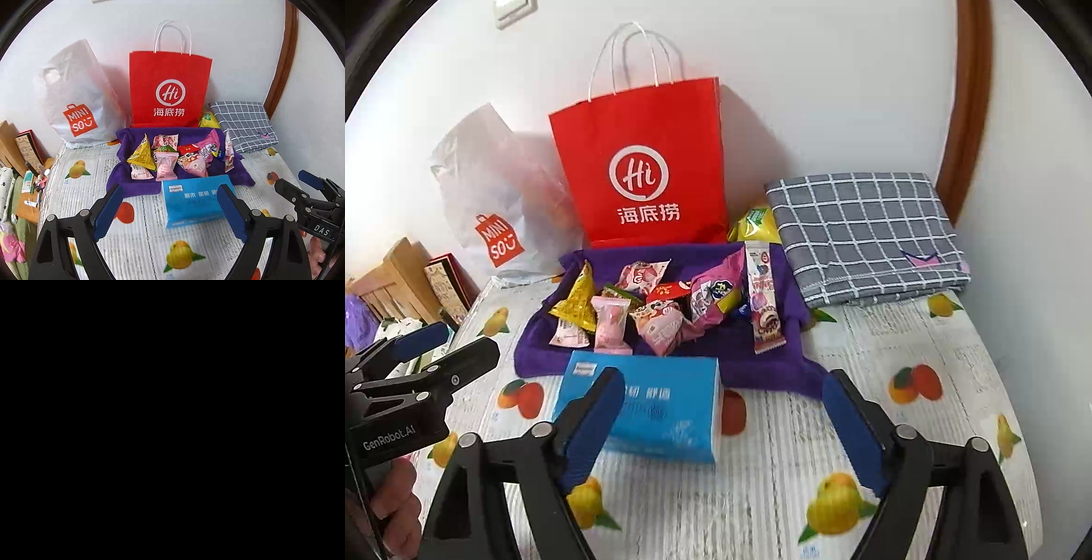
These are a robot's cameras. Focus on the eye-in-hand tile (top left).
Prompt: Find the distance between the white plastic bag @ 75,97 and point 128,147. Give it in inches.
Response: Approximately 8.0 in.

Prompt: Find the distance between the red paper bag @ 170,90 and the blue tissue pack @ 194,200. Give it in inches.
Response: Approximately 11.2 in.

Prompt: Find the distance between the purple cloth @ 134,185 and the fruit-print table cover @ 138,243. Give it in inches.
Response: Approximately 4.9 in.

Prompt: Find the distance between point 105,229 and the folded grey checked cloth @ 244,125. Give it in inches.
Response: Approximately 22.1 in.

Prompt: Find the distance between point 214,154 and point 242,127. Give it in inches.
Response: Approximately 9.2 in.

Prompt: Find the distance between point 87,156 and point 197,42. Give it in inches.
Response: Approximately 20.3 in.

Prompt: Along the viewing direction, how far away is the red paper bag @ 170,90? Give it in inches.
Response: About 13.5 in.

